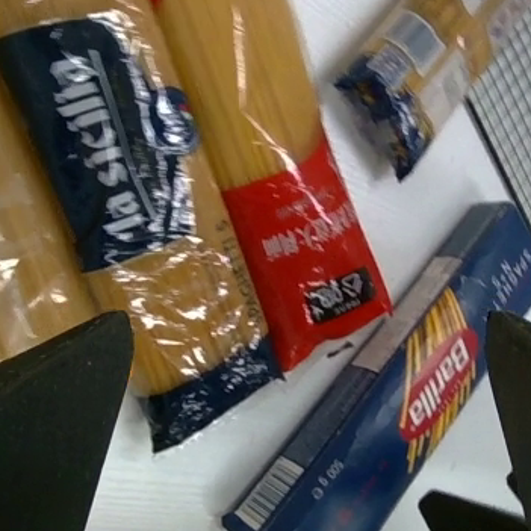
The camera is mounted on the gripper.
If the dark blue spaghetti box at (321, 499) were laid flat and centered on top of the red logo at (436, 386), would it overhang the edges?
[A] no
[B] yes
[B]
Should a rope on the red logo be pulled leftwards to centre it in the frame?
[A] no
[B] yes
[B]
